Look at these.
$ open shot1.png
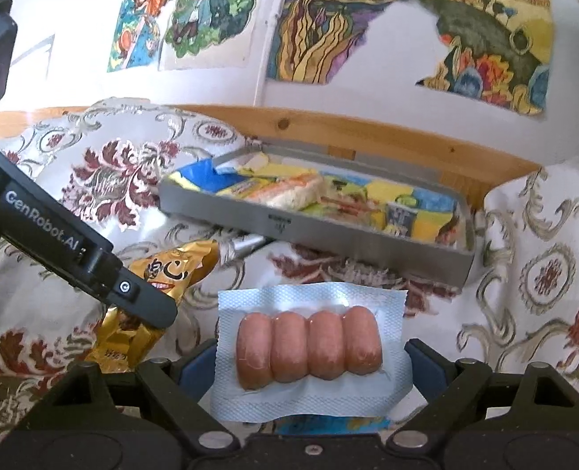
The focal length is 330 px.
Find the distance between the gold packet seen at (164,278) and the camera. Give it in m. 0.182
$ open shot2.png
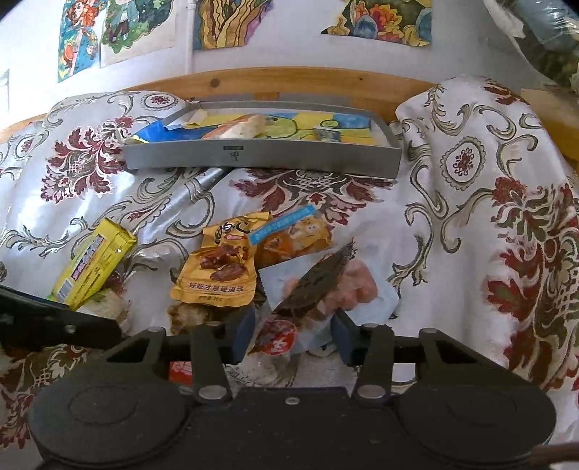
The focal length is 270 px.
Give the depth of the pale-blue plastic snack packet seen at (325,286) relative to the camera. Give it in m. 0.162
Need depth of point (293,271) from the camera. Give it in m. 0.189
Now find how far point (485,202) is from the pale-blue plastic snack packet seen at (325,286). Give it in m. 0.154
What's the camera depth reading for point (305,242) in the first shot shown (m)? 0.317
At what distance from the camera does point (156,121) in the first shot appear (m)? 0.483
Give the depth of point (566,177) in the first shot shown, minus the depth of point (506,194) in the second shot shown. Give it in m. 0.121
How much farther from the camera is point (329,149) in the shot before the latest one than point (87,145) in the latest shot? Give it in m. 0.224
